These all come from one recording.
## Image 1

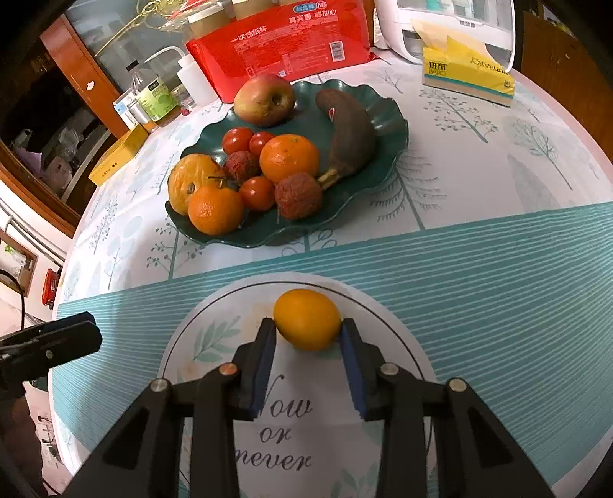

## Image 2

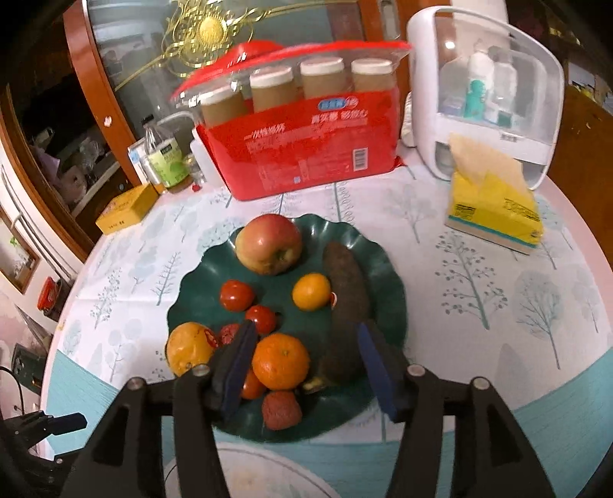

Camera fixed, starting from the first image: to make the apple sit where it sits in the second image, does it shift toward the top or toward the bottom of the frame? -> toward the bottom
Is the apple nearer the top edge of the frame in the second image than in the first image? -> no
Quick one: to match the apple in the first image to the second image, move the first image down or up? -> down
